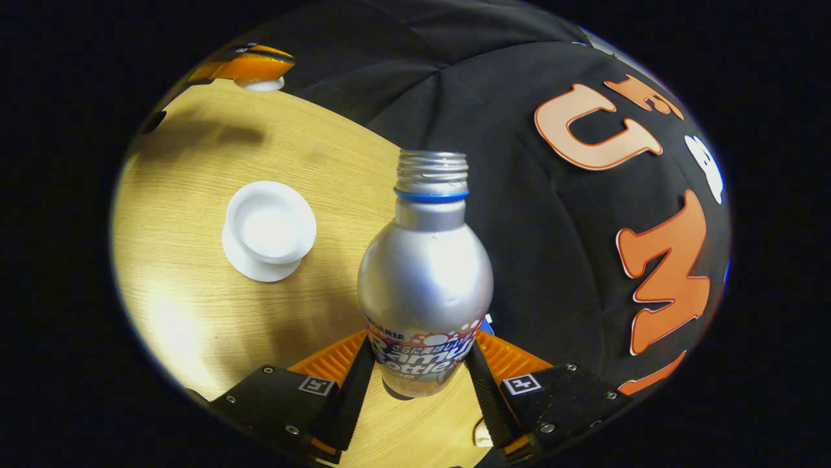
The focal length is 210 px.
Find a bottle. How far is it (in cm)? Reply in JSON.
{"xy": [425, 275], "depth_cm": 7.3}
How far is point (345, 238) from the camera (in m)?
0.251
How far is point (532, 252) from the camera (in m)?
0.337
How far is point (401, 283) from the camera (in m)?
0.074
